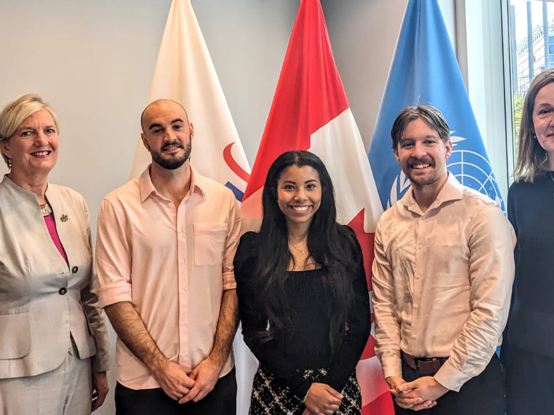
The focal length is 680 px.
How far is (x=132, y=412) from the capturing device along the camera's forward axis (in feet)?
6.66

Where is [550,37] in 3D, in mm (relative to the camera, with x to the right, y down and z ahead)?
(1111, -690, 2746)

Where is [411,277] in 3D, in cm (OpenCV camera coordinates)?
(39, 20, 199)

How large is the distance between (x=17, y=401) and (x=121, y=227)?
22.5 inches

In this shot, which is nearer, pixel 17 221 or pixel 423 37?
pixel 17 221

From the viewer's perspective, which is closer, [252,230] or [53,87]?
[252,230]

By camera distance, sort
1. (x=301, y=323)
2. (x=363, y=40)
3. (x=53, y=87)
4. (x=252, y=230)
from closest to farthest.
(x=301, y=323), (x=252, y=230), (x=53, y=87), (x=363, y=40)

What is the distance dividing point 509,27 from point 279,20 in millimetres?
1099

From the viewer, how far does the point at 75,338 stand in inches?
81.3

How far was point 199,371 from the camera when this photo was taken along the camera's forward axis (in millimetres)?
2027

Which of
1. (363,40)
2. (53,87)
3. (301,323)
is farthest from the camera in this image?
(363,40)

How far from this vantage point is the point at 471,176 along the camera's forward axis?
2485 mm

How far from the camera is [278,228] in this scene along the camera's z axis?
6.74 ft

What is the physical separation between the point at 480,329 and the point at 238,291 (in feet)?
2.27

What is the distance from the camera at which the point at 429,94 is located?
254 centimetres

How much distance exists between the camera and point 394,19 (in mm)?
3100

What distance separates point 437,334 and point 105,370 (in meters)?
1.06

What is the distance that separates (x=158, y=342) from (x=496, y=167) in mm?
1718

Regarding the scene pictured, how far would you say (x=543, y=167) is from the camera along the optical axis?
198 cm

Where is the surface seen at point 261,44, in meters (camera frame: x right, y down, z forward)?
(-0.08, -0.80, 3.33)

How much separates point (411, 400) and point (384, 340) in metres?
0.19

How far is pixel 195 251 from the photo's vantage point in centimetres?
209

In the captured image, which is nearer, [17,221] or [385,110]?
[17,221]
